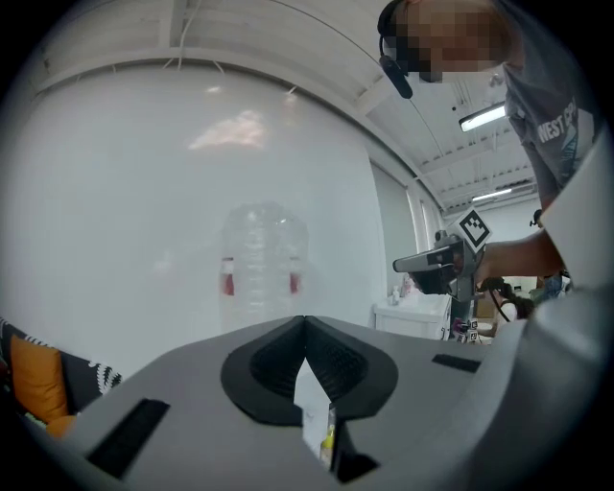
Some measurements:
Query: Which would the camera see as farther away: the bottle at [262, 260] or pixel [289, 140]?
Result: pixel [289, 140]
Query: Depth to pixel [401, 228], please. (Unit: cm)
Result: 186.2 cm
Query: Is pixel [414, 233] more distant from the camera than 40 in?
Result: yep
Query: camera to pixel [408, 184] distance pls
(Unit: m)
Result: 2.288 m
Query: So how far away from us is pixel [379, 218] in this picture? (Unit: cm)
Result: 124.9 cm
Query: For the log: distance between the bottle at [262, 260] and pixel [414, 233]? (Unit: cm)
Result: 268.9 cm
